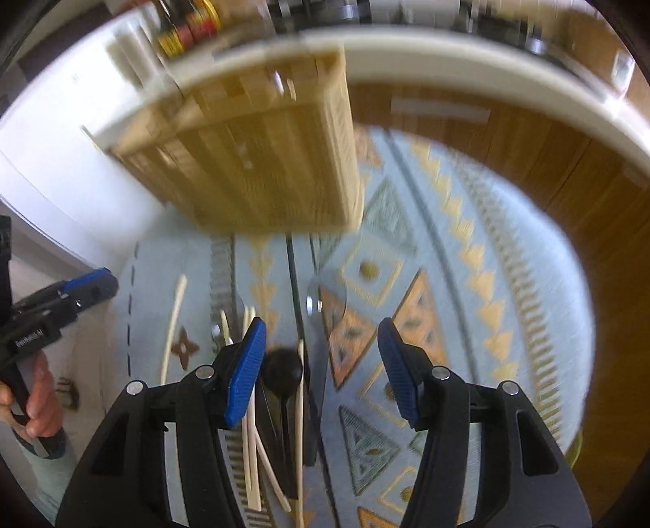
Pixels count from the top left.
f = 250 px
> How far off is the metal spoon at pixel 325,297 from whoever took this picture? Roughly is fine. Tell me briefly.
Depth: 21 cm.
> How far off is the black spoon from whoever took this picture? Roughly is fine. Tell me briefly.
Maybe 19 cm.
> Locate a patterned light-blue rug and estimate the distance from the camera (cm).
487,284, 18 cm
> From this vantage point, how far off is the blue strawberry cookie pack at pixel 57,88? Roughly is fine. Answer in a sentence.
I don't see the blue strawberry cookie pack anywhere in the frame.
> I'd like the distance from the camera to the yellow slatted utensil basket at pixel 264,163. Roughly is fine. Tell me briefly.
Looks like 15 cm.
